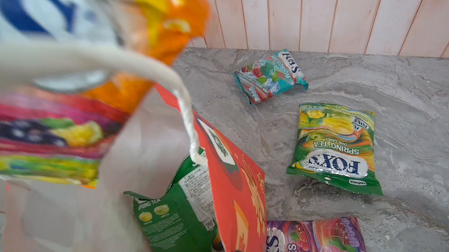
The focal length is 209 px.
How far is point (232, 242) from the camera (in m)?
0.084
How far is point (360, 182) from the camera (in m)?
0.319
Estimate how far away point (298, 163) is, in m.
0.354
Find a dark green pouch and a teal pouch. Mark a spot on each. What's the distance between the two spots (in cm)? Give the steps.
Dark green pouch: at (178, 219), depth ≈ 24.6 cm
Teal pouch: at (269, 75), depth ≈ 46.6 cm
Offset across the image ≈ 27.3 cm
Depth offset = 46.6 - 24.6 = 22.0 cm
Distance = √(offset across the image² + depth offset²) = √(27.3² + 22.0²) = 35.1 cm
